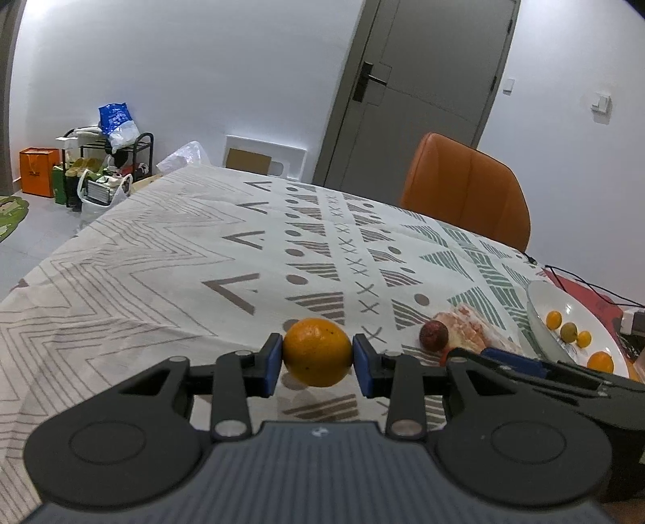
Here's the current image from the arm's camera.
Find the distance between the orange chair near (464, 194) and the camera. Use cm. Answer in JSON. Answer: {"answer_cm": 77.8}
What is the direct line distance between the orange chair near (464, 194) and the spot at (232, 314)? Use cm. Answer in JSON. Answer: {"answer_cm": 78.6}
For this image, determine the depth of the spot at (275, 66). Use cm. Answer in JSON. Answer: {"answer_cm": 132.9}
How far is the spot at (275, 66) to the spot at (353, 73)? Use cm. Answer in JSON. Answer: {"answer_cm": 42.4}
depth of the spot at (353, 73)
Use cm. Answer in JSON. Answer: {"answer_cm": 135.5}
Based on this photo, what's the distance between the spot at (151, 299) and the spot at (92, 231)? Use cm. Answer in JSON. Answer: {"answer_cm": 12.9}
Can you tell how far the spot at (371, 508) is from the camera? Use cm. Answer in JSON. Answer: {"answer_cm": 3.8}
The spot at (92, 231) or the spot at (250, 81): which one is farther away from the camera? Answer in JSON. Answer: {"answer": "spot at (250, 81)"}
